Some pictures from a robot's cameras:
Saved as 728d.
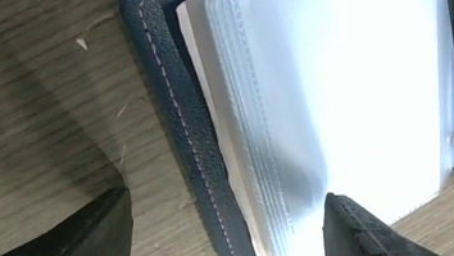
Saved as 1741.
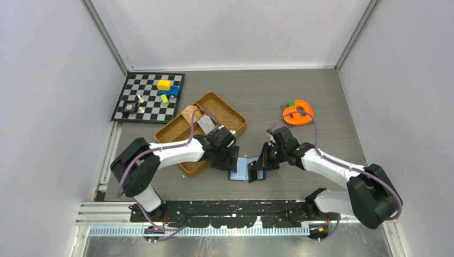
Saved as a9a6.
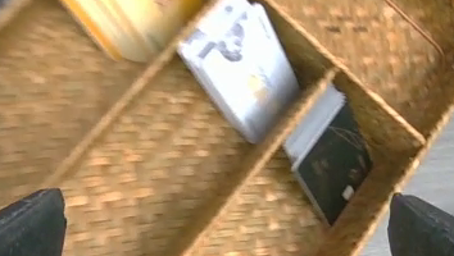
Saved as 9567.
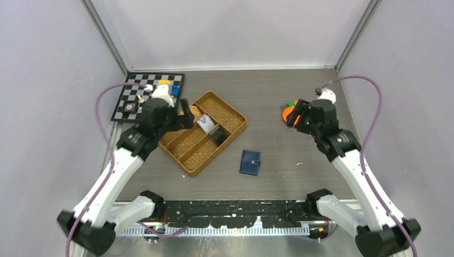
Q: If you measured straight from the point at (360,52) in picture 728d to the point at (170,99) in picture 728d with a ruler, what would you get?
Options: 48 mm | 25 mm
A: 48 mm
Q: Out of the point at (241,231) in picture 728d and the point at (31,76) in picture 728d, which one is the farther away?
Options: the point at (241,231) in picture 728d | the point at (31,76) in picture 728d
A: the point at (241,231) in picture 728d
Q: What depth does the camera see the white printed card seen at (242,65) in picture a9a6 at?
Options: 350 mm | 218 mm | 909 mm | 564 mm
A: 350 mm
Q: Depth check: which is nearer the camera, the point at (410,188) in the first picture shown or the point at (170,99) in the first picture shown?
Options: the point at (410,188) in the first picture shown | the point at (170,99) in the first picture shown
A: the point at (170,99) in the first picture shown
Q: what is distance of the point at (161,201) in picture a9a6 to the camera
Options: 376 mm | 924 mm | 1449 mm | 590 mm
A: 376 mm
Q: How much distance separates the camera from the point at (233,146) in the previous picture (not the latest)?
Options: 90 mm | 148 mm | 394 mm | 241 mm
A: 394 mm
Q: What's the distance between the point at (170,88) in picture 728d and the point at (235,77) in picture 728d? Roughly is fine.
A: 17 mm
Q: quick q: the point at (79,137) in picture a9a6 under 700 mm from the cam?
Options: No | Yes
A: Yes
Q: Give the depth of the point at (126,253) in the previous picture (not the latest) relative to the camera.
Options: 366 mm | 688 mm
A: 366 mm
